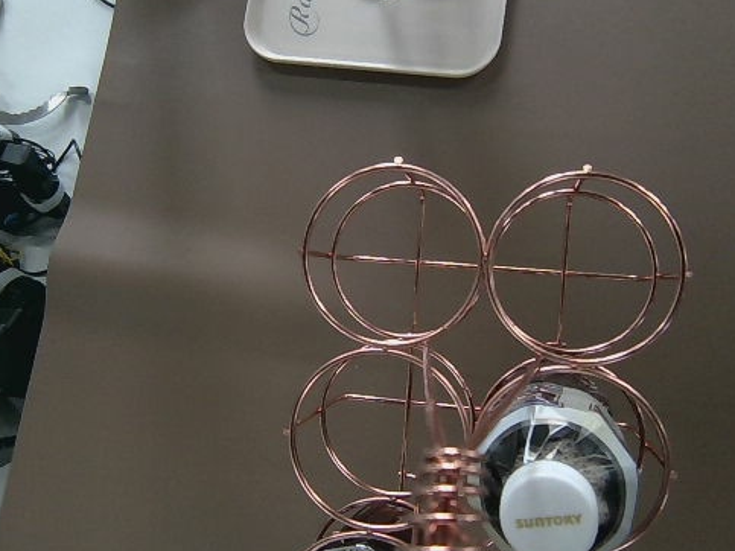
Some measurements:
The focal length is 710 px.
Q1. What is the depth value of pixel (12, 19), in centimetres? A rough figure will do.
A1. 78 cm

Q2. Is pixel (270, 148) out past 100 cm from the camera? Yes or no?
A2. no

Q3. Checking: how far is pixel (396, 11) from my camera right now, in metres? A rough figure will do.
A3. 0.60 m

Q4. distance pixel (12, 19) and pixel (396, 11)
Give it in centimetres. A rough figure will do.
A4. 46 cm

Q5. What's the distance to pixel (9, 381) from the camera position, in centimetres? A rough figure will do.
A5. 63 cm

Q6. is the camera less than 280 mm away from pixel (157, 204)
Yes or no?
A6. no

